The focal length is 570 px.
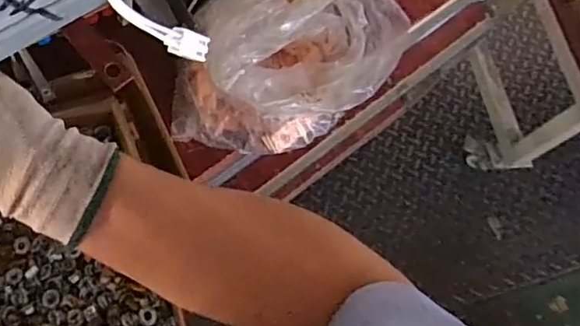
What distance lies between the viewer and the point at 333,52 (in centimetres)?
57.3

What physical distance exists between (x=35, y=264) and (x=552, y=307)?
5.066 feet

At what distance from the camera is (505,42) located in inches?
75.80

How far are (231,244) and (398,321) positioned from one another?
0.091m

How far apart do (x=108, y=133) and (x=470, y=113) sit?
1.435m

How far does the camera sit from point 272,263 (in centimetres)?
33.6

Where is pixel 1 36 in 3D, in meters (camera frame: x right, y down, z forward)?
(-0.072, -0.031, 0.132)

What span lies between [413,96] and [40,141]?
4.407 ft

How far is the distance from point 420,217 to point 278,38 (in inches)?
47.38

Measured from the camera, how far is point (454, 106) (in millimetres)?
1757

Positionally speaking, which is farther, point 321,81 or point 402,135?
point 402,135

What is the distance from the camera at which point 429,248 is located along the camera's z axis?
165.2cm

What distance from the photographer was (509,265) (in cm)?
166.5

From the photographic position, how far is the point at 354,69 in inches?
21.46

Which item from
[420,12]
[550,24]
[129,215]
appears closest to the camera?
[129,215]

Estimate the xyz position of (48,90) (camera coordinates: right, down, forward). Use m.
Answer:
(-0.190, -0.055, 0.424)

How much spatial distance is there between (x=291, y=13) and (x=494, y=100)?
51.48 inches

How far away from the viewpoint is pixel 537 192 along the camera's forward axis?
1.754 metres

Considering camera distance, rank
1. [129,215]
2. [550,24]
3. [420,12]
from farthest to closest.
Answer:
[550,24] → [420,12] → [129,215]

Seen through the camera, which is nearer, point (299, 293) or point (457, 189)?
point (299, 293)

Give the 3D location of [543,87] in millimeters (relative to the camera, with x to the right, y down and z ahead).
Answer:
(708, -230, 1845)

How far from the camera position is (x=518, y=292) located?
1.643 m

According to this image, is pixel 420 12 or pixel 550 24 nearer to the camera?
pixel 420 12
